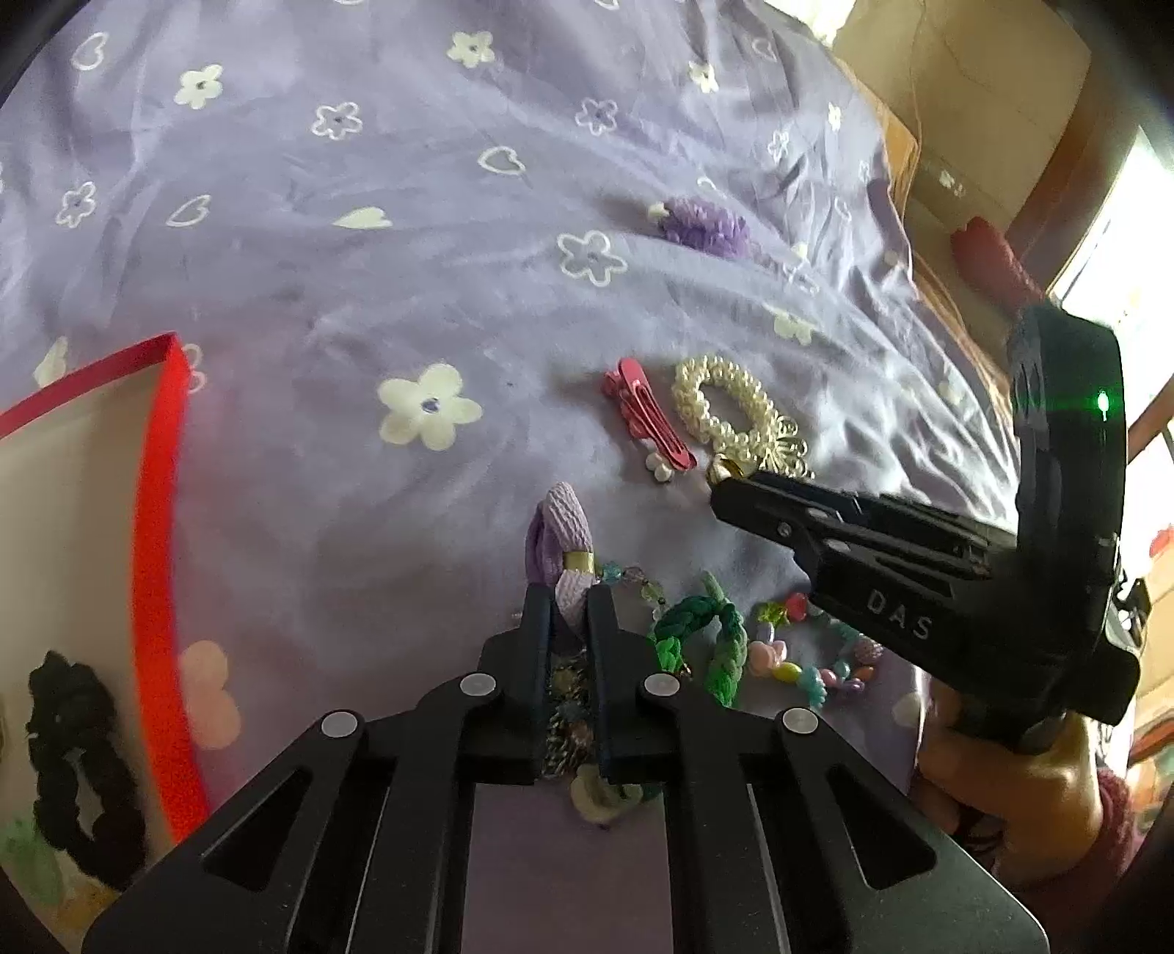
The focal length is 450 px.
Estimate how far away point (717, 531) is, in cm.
18.2
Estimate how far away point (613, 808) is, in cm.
10.9
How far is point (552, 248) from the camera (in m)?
0.246
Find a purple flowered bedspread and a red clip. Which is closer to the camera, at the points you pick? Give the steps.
Purple flowered bedspread: at (385, 216), depth: about 23.0 cm
Red clip: at (646, 422), depth: about 19.3 cm
Compare the depths: 19.3 < 23.0
Answer: red clip
